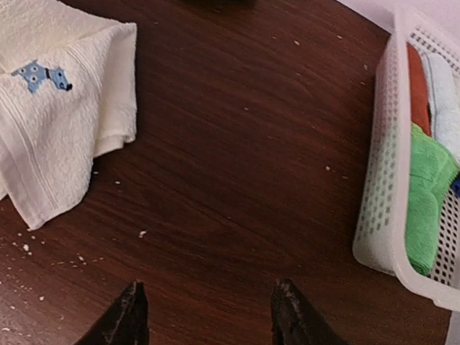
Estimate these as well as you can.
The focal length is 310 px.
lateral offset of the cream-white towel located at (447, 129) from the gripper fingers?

27.1 centimetres to the right

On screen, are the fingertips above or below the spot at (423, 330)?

Above

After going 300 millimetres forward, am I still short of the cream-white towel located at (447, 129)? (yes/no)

No

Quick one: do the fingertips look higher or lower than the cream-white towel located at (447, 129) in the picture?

Lower

